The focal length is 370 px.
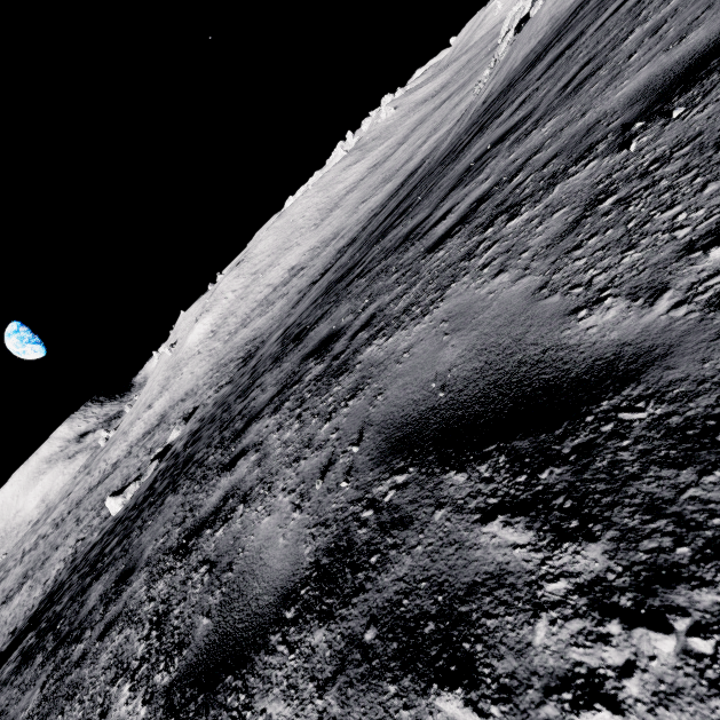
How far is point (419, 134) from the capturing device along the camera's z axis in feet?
163

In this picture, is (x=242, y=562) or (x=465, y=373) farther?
(x=242, y=562)

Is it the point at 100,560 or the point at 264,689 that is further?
the point at 100,560

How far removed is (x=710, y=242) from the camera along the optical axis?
118 cm

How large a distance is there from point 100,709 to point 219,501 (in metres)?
1.62

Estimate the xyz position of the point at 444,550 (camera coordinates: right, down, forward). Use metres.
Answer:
(0.27, 0.60, 1.16)

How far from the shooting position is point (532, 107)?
5.29 metres

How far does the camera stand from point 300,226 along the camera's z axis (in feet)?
223

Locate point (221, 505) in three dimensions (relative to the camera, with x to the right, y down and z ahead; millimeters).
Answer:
(-1372, 1436, 3621)

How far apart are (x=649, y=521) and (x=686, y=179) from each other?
1469mm

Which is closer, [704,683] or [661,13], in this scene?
[704,683]

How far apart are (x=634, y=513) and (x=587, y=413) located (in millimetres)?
333

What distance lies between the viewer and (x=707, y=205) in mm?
1301

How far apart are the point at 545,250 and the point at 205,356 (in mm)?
62529

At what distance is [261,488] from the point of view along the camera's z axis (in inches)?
119

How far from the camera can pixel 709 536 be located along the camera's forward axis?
27.9 inches

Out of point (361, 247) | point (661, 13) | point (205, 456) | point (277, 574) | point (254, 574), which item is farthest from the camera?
point (361, 247)

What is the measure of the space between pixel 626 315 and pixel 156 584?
4301 mm

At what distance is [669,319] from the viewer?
110cm

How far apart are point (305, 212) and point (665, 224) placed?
77370mm

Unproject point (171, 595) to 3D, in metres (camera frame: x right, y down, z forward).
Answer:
(-1.51, 1.89, 2.93)

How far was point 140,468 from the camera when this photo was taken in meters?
33.1

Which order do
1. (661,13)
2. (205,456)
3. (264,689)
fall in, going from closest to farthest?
1. (264,689)
2. (661,13)
3. (205,456)
